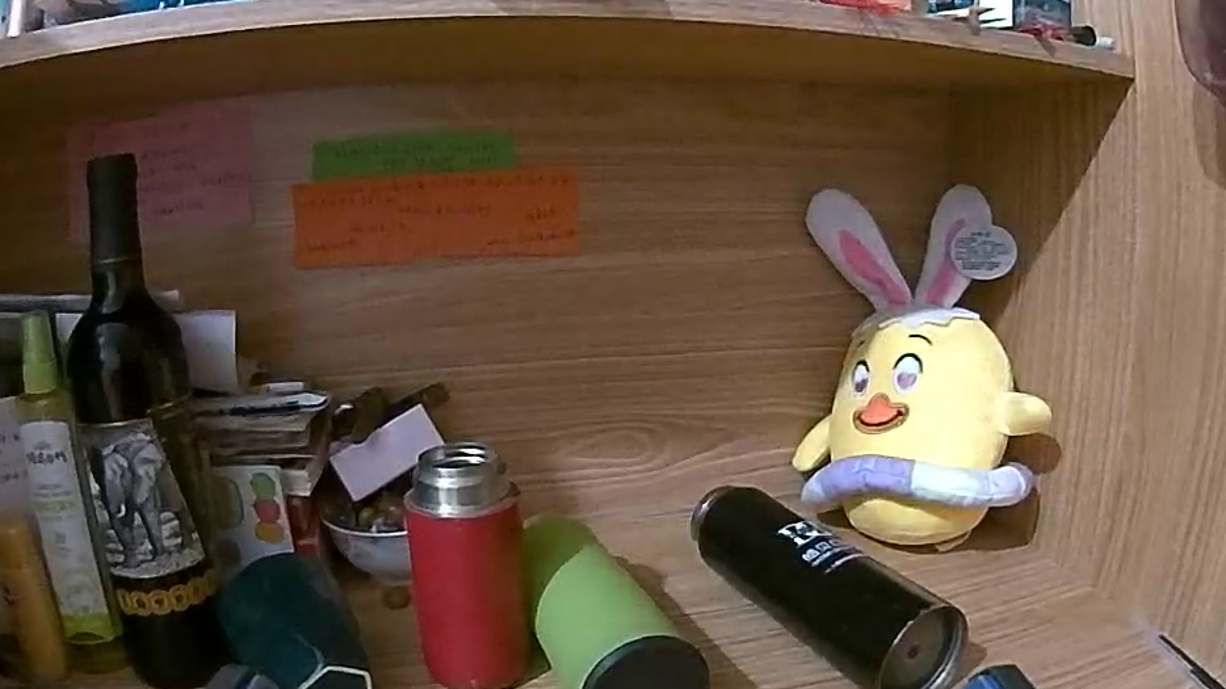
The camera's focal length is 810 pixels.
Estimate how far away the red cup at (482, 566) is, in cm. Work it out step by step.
Actual span: about 5.8 cm
Edge pixels: (410, 572), (524, 564)
Span in the image = sqrt((524 - 410)^2 + (572 - 564)^2) = 114 px
Distance = focal length * actual span / span in the image = 810 * 5.8 / 114 = 41.2 cm
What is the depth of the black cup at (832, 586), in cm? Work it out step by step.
Actual span: about 6.1 cm
Edge pixels: (797, 640), (858, 548)
Span in the image = sqrt((858 - 797)^2 + (640 - 548)^2) = 110 px
Distance = focal length * actual span / span in the image = 810 * 6.1 / 110 = 44.9 cm
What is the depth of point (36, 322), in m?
0.353
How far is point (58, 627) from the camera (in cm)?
38.7
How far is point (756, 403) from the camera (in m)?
0.650
